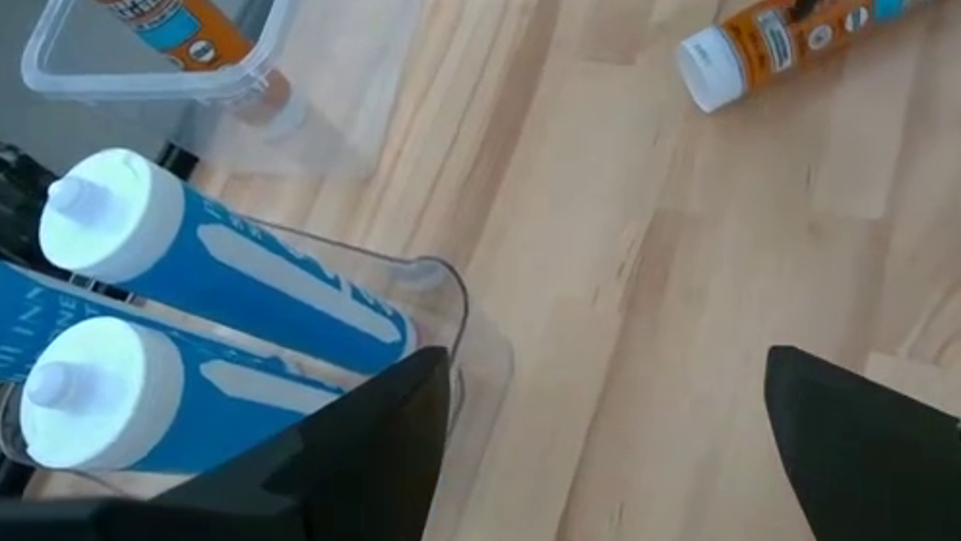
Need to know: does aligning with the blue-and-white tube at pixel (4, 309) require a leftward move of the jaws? Yep
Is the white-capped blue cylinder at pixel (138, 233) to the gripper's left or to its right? left
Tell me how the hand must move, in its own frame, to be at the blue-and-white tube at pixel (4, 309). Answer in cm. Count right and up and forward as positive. -22.8, -4.3, 12.8
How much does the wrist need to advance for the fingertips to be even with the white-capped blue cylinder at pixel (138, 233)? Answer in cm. 11.0
